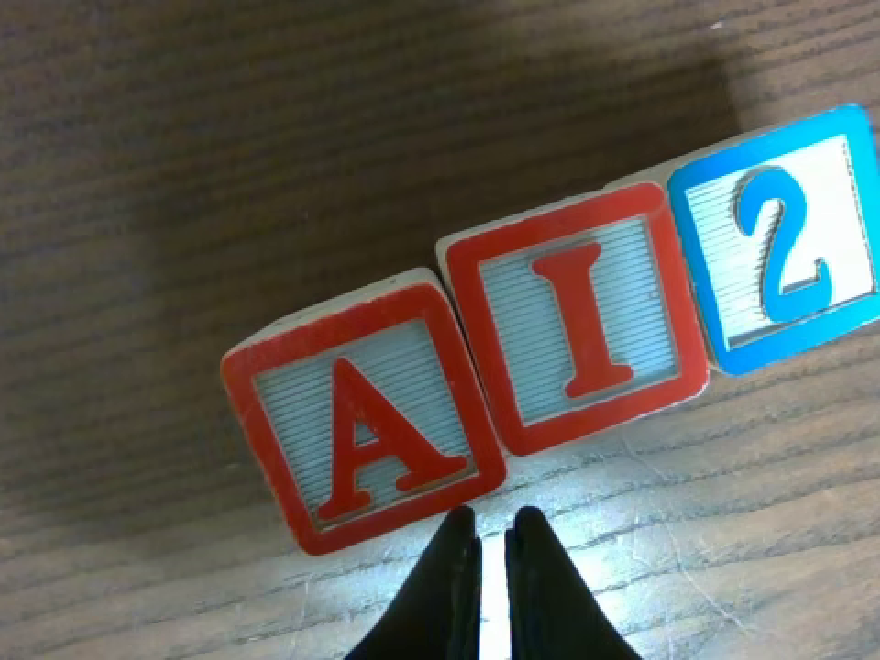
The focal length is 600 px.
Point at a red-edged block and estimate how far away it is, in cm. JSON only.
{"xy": [567, 274], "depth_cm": 7.7}
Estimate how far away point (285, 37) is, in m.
0.095
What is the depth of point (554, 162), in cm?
10.4
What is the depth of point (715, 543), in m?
0.120
